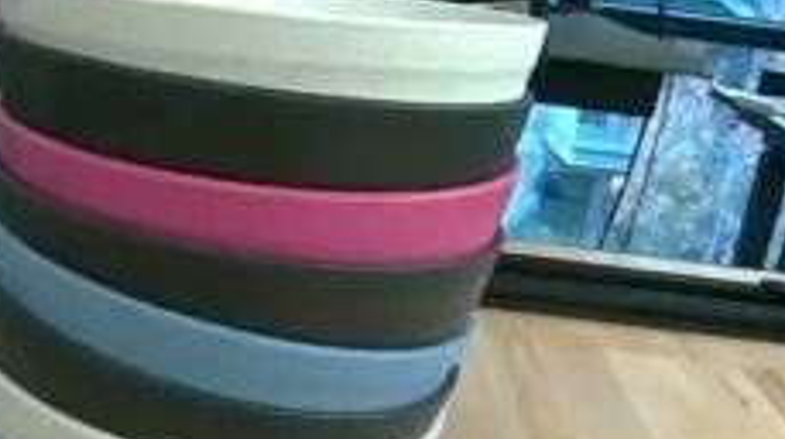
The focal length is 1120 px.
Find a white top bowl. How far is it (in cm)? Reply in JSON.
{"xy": [279, 36], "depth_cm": 24.2}
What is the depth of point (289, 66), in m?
0.245
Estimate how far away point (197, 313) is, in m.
0.268
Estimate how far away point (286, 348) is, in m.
0.275
